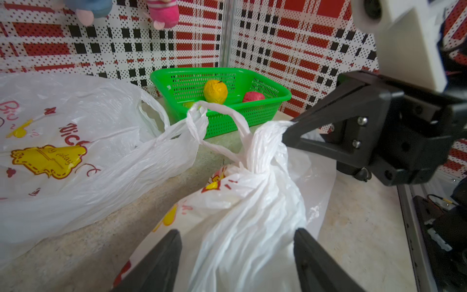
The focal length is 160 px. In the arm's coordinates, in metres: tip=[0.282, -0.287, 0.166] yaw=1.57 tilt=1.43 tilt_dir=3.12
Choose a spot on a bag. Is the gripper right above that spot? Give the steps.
Bag: at (88, 153)
Going straight down, the gripper lands: below the picture
Offset right in the picture ≈ -0.224 m
Offset up in the picture ≈ 0.161 m
Picture right, in the arm's axes = (cos(yaw), sin(yaw)) = (cos(1.57), sin(1.57)) = (0.001, 1.000)
Picture up, in the arm's axes = (-sin(yaw), cos(yaw)) = (-1.000, 0.001)
Move = offset right × picture right + offset up × picture up = -0.224 × (0.001, 1.000) + 0.161 × (-1.000, 0.001) = (-0.161, -0.224) m
Goal = tip + move = (0.282, -0.287) + (-0.161, -0.224) = (0.121, -0.511) m
Distance to move = √((-0.161)² + (-0.224)²) = 0.276 m
Lined up (within 0.02 m)? 0.276 ≥ 0.02, so no
